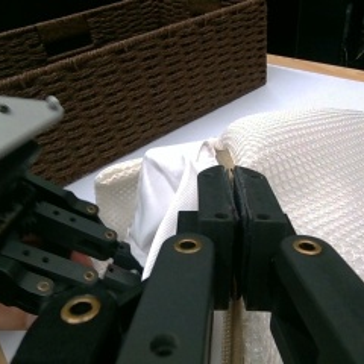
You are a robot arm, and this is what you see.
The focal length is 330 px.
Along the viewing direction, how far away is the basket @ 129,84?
About 0.353 m
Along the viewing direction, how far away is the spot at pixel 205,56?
About 0.395 m
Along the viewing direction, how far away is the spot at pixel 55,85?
About 0.310 m
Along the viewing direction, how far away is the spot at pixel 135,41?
About 0.335 m
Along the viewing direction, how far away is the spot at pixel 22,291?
About 0.158 m
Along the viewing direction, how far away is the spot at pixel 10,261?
About 0.158 m
